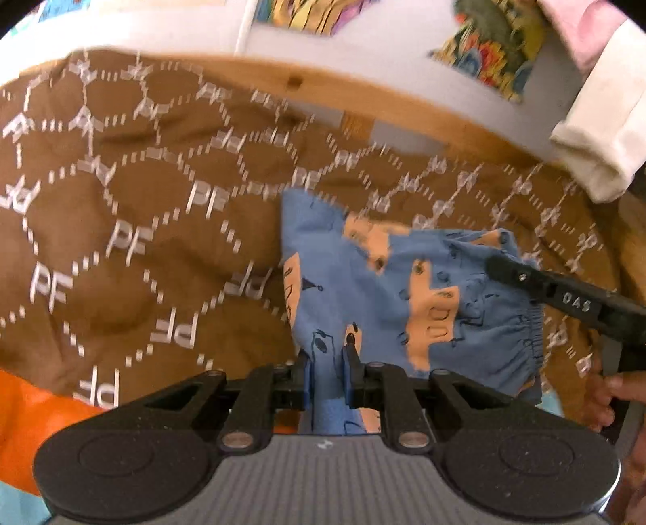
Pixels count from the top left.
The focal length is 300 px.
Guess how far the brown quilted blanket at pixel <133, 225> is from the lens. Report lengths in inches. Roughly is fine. Somewhere near 7 in.
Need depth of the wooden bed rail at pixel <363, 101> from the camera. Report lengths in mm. It's 382 mm away.
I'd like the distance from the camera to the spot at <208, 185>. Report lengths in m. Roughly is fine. I'd say 0.23 m.
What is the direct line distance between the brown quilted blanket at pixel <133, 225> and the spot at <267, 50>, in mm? I'd say 370 mm.
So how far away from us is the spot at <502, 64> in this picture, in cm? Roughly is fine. I'd estimate 39 cm.
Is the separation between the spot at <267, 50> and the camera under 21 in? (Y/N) Y.
